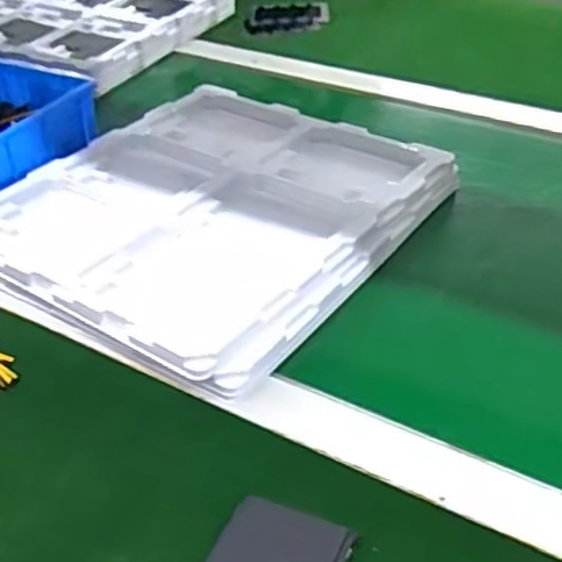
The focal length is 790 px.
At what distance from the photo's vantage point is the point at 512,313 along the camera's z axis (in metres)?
0.555

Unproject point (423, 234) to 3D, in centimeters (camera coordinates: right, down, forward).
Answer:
(11.0, -3.4, 62.1)

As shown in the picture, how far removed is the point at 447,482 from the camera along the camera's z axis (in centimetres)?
42.7

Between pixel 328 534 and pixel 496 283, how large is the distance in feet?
0.838

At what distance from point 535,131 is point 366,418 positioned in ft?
1.266

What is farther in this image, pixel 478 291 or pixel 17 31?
pixel 17 31

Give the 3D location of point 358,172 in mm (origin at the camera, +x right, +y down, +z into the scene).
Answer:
(62, -86, 655)

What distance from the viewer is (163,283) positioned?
0.531 m

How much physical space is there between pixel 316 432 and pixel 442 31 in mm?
598

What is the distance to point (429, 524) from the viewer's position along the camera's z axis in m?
0.405

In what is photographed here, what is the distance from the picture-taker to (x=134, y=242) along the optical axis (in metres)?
0.572

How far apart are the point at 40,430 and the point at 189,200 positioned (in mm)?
231

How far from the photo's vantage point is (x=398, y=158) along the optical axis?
0.664 m

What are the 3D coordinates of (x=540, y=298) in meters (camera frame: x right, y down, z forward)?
(0.183, 0.014, 0.564)

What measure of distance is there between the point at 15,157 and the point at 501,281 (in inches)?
15.59

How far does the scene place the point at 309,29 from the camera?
96.6 centimetres

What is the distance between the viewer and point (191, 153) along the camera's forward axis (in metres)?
0.684

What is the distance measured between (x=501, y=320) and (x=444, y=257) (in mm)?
71

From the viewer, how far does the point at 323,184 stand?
2.109 feet
